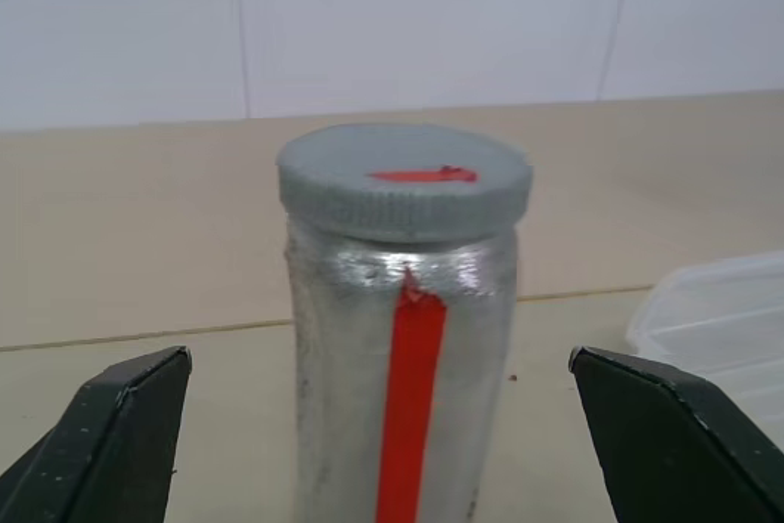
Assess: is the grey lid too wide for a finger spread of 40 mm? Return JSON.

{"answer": false}

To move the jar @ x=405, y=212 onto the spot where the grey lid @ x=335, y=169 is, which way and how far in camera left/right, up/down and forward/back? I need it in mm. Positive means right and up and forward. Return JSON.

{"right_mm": -11, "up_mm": 9, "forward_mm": 7}

